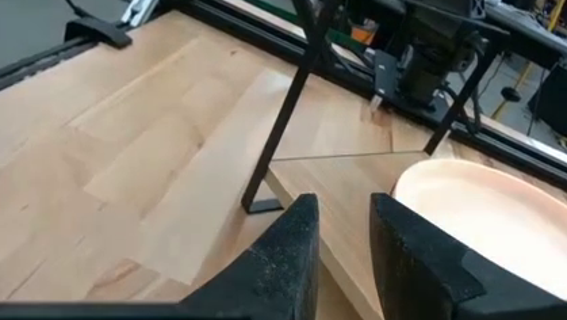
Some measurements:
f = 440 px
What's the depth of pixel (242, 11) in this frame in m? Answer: 0.632 m
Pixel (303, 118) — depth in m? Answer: 0.483 m
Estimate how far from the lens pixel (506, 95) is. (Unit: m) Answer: 1.317 m
